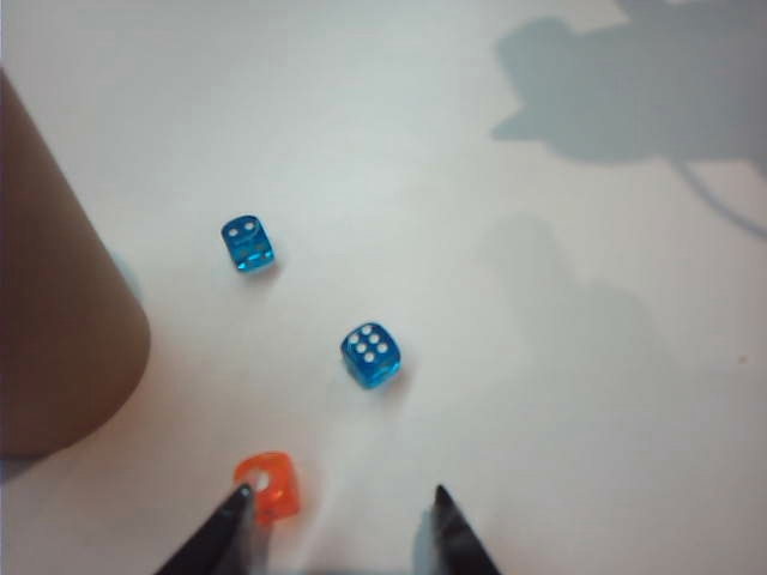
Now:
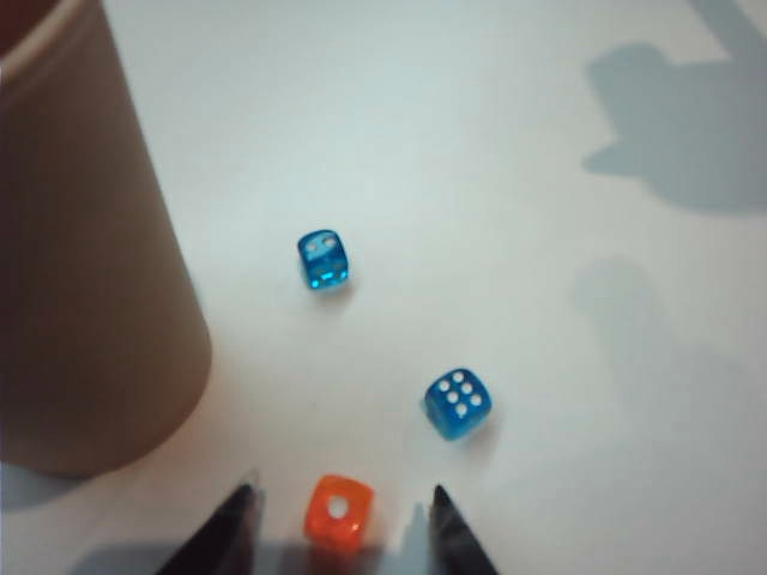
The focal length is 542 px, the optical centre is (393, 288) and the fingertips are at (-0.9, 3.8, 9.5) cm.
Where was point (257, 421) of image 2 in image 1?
[193, 394]
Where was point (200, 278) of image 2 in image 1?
[138, 273]
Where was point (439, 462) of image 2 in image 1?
[359, 410]
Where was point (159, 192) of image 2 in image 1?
[71, 192]
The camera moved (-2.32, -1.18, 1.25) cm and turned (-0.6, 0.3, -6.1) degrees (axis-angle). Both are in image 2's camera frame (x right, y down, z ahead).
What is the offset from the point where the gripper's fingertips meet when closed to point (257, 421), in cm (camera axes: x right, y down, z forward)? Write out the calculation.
Match in image 1: (193, 394)
Lens distortion: small
Without the rotation = (193, 394) rotated by (0.6, -0.3, 6.1) degrees = (180, 366)
Parallax in x = 180 - 257 = -77 px
Pixels from centre = 180 - 393 = -213 px
Depth = (focal length * move right - pixels from centre * move ahead) / parallax = (542 * (-2.32) - (-213) * 1.25) / (-77) = (-1257.44 - (-266.25)) / (-77) = -991.19 / (-77) = 12.9 cm
Right of the camera = (x - centre x) * depth / focal length = (257 - 393) * 12.9 / 542 = -3.2 cm
Down from the camera = (y - centre y) * depth / focal length = (421 - 288) * 12.9 / 542 = 3.2 cm
From the fingertips = (right, down, depth) - fingertips = (-3.2, 3.2, 12.9) - (-0.9, 3.8, 9.5) = (-2.3, -0.6, 3.4) cm
Between the fingers? no
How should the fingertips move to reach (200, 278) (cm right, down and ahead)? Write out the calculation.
Match in image 1: (138, 273)
Lens distortion: small
Without the rotation = (138, 273) rotated by (0.6, -0.3, 6.1) degrees = (138, 240)
Parallax in x = 138 - 200 = -62 px
Pixels from centre = 138 - 393 = -255 px
Depth = (focal length * move right - pixels from centre * move ahead) / parallax = (542 * (-2.32) - (-255) * 1.25) / (-62) = (-1257.44 - (-318.75)) / (-62) = -938.69 / (-62) = 15.1 cm
Right of the camera = (x - centre x) * depth / focal length = (200 - 393) * 15.1 / 542 = -5.4 cm
Down from the camera = (y - centre y) * depth / focal length = (278 - 288) * 15.1 / 542 = -0.3 cm
From the fingertips = (right, down, depth) - fingertips = (-5.4, -0.3, 15.1) - (-0.9, 3.8, 9.5) = (-4.5, -4.1, 5.6) cm
Between the fingers? no
